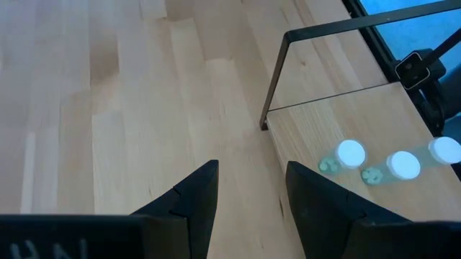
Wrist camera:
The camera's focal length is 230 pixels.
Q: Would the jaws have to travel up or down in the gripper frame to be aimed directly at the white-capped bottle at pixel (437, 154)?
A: Down.
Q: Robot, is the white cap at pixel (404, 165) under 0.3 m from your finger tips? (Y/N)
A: Y.
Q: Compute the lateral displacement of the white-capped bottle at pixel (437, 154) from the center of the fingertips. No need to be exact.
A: Right 0.19 m.
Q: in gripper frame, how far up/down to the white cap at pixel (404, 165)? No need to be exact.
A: Down 0.05 m.
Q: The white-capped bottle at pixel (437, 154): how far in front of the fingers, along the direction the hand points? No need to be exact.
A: Roughly 0.11 m.
